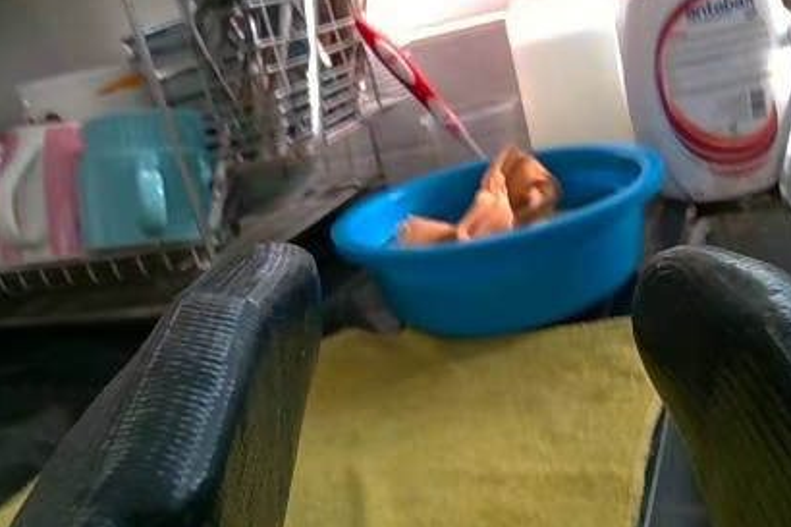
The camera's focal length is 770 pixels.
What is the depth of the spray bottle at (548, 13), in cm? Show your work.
Real size ~ 7.2 cm
Edges: (507, 19), (614, 6)
Size in pixels = sqrt((614 - 507)**2 + (19 - 6)**2) = 108 px
Distance from the camera = focal length * real size / size in pixels = 770 * 7.2 / 108 = 51.3 cm
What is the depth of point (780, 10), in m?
0.442
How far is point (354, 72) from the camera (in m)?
0.497
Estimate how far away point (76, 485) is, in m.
0.056
